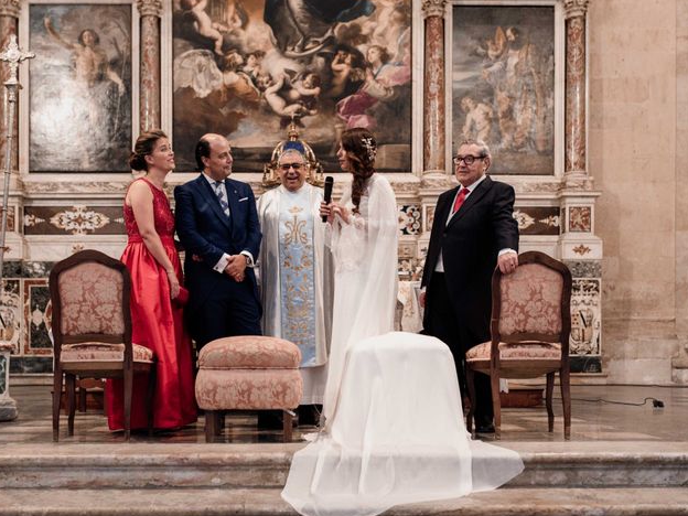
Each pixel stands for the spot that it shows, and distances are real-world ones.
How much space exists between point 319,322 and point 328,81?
479 cm

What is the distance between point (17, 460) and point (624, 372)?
738 centimetres

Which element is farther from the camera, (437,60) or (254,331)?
(437,60)

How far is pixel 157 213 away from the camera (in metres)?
6.20

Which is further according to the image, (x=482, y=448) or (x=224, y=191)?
(x=224, y=191)

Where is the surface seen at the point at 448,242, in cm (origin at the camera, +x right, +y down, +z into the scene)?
(62, -9, 614)

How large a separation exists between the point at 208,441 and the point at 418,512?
1.49 meters

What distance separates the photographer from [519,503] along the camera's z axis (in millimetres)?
4602

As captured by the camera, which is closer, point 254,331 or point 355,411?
point 355,411

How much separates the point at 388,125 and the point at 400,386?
242 inches

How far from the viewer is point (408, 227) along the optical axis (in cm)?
1074

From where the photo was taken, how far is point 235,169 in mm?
10753

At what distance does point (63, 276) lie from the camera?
5790 mm

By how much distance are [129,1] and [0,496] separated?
7.12 metres

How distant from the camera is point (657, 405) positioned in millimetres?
7871

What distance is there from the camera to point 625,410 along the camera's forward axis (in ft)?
25.4

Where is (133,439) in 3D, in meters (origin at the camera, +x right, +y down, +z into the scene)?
(-1.17, 1.01, 5.78)

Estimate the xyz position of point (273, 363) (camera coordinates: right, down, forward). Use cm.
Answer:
(-37, 56, 554)

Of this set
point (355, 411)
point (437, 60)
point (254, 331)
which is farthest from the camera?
point (437, 60)

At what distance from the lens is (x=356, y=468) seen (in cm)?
478

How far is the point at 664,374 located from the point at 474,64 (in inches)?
149

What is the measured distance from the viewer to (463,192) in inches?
247

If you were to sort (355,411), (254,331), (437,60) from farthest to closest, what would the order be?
(437,60)
(254,331)
(355,411)
